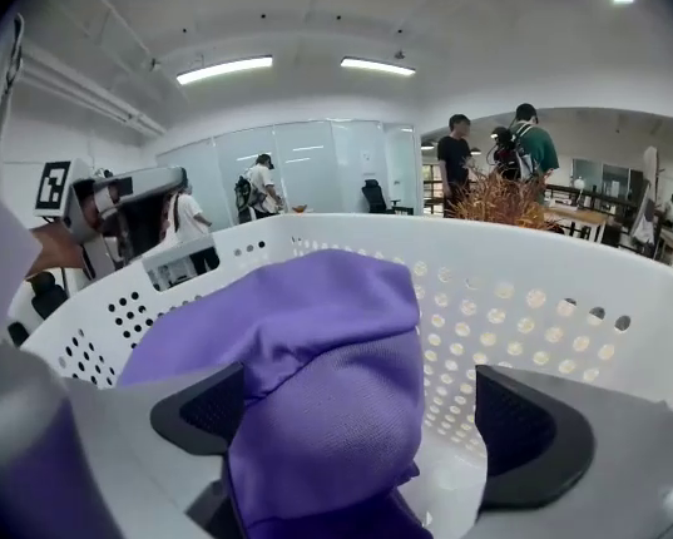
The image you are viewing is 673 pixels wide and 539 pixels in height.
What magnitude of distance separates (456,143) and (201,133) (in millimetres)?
3922

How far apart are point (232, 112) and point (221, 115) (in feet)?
0.67

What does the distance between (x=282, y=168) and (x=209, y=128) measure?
4.929 feet

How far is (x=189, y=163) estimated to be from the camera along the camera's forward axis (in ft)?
8.64

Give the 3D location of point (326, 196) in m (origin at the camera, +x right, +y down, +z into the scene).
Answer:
(-0.210, -1.439, 3.600)

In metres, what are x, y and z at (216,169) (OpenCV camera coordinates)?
(-2.109, -1.718, 2.826)

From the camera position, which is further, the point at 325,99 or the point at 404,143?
the point at 404,143

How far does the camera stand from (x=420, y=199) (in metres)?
4.33

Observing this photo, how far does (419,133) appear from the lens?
369.0 cm

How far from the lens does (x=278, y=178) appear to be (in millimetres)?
3222

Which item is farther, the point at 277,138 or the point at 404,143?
the point at 404,143

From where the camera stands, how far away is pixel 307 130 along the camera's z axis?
3.06 m

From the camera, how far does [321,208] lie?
3652 millimetres

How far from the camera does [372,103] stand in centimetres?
317.1

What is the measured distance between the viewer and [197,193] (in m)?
2.85

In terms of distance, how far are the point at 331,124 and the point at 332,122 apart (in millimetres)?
61

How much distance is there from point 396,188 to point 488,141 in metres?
3.19

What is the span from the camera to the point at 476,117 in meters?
2.31

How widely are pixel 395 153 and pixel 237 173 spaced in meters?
3.33

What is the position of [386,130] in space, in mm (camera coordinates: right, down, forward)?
(1049, -3067, 3554)
